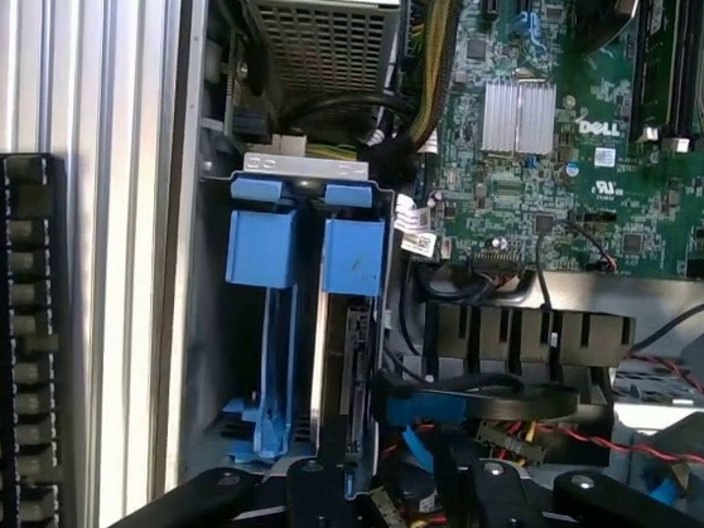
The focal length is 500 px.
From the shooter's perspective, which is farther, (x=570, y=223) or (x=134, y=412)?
(x=134, y=412)

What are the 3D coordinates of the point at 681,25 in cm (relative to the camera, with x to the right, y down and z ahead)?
(20.3, -14.7, 30.6)

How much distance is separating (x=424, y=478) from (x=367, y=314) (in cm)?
7.8

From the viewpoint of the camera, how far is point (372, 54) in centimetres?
20.9

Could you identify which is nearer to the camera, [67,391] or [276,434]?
[276,434]

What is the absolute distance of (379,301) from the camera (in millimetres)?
184

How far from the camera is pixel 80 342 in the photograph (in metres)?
0.339

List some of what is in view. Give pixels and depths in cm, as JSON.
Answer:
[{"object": "black keyboard", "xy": [3, 348], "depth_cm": 30.6}, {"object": "disk", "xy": [347, 338], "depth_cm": 18.4}]

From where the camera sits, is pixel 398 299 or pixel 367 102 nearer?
pixel 367 102

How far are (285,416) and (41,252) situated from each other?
0.203 meters

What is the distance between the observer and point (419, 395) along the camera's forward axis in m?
0.173

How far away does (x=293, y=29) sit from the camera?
0.191 meters

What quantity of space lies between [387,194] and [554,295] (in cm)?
19.7

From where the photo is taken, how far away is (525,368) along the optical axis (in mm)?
242

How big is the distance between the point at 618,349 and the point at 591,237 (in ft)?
0.286

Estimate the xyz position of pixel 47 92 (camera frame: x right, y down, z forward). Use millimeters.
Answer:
(-206, -116, 337)

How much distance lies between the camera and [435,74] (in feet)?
0.787

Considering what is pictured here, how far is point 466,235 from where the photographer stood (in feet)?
1.043
